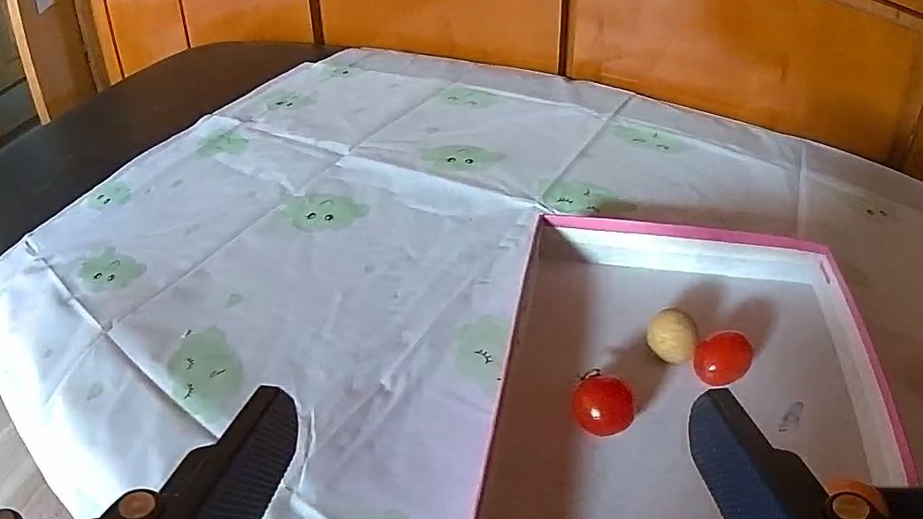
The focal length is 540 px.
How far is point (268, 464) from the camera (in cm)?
9.4
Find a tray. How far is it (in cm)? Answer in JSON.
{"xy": [865, 362], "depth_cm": 22.6}
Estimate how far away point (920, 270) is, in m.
0.319
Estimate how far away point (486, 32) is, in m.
0.606
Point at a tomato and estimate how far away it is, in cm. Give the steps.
Pixel: (603, 406)
Opposite edges: (593, 435), (613, 375)
Apparent span = sqrt((613 - 593)^2 + (435 - 375)^2) = 63 px
Physical span: about 2.7 cm
Depth = focal length * physical span / apparent span = 540 * 2.7 / 63 = 23.1 cm
